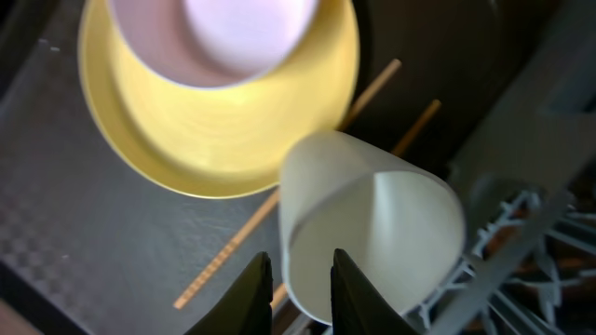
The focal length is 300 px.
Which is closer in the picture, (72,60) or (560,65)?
(560,65)

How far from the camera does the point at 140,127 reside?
0.22 metres

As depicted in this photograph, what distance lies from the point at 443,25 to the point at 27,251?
0.36 meters

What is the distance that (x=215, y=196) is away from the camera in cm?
20.6

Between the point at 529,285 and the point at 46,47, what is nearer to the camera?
the point at 529,285

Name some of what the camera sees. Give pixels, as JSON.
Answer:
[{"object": "small white cup", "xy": [391, 232]}]

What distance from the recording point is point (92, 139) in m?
0.23

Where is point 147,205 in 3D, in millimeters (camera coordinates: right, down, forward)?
(-114, 30, 232)

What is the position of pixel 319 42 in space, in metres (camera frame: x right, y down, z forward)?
(0.016, -0.082, 0.200)

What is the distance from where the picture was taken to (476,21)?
19.2 cm

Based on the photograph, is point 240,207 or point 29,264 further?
point 29,264

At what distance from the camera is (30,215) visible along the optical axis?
0.25 meters

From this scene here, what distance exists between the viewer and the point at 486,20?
19.2 cm

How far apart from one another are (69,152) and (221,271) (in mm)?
152

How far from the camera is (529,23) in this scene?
0.617ft

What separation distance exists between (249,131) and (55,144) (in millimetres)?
159

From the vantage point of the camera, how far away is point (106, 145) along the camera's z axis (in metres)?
0.23

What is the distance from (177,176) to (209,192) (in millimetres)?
30
